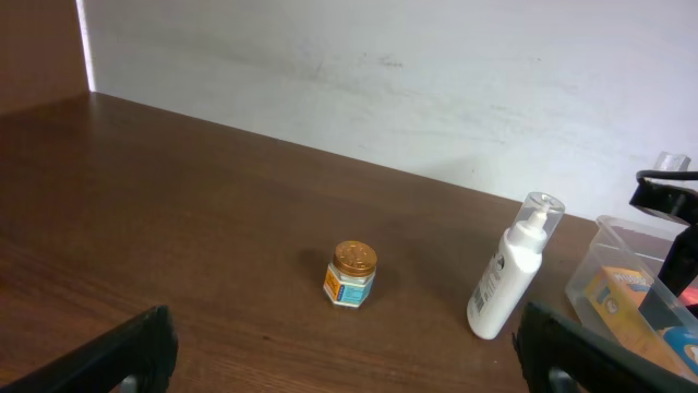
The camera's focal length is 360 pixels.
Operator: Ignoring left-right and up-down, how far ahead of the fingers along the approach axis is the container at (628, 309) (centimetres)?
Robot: 16.2 cm.
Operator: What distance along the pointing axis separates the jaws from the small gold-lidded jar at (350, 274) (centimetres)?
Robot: The small gold-lidded jar at (350, 274): 17.2 cm.
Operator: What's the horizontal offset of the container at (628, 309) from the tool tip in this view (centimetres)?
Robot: Maybe 24.4 cm to the right.
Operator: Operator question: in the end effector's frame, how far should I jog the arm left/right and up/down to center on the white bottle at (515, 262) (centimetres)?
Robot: Move 13.2 cm to the right and 9.8 cm down.
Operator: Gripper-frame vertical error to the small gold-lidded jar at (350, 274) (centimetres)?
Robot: It's 12.0 cm down in the gripper's frame.
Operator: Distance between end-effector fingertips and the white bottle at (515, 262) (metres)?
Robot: roughly 0.229 m
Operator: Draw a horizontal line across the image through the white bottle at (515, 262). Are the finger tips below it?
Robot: Yes.
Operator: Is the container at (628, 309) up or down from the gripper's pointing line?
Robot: For pointing at the container at (628, 309), the required vertical shift in the gripper's own frame is down.
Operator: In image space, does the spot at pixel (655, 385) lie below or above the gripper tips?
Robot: The spot at pixel (655, 385) appears below the gripper tips in the picture.
